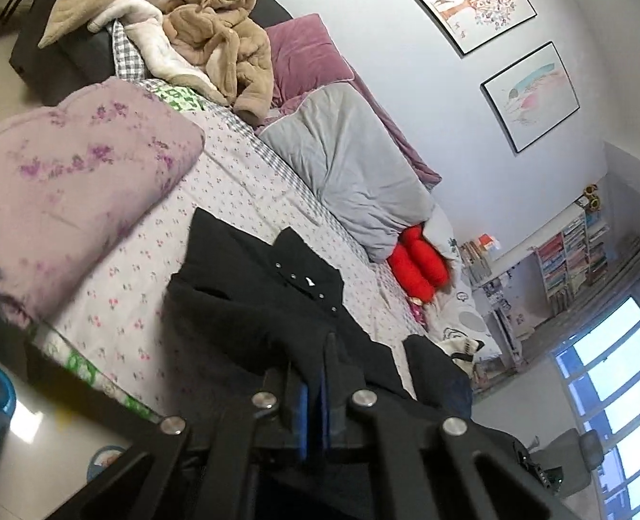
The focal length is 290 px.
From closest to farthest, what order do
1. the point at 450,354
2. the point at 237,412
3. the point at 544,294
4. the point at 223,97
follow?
the point at 237,412, the point at 223,97, the point at 450,354, the point at 544,294

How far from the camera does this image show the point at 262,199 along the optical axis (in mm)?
756

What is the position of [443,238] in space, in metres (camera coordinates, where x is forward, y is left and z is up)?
(1.365, -0.615, 0.111)

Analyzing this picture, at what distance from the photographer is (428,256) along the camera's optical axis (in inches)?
52.69

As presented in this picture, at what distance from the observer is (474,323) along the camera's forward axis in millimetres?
1273

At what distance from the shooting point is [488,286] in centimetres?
190.6

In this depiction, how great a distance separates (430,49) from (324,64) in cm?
60.7

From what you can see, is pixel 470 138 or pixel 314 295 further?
pixel 470 138

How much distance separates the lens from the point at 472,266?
5.325 feet

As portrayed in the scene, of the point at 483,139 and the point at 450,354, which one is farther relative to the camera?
the point at 483,139

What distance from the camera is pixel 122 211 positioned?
31.7 cm

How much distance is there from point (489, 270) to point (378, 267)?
2.917ft

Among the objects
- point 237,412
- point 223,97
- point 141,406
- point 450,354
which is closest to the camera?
point 237,412

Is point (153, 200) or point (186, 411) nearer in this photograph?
point (186, 411)

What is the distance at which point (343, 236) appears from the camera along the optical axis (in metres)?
1.06

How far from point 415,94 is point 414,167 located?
1.289 ft

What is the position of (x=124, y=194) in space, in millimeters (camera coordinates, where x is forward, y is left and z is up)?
(323, 262, 90)

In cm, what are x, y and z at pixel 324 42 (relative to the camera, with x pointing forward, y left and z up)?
(100.5, -2.5, 93.2)

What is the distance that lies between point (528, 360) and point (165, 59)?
3.29 metres

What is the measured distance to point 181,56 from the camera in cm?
71.2

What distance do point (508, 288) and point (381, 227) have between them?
5.491 feet

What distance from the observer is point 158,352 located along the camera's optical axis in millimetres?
321

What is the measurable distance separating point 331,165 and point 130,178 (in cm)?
83.1
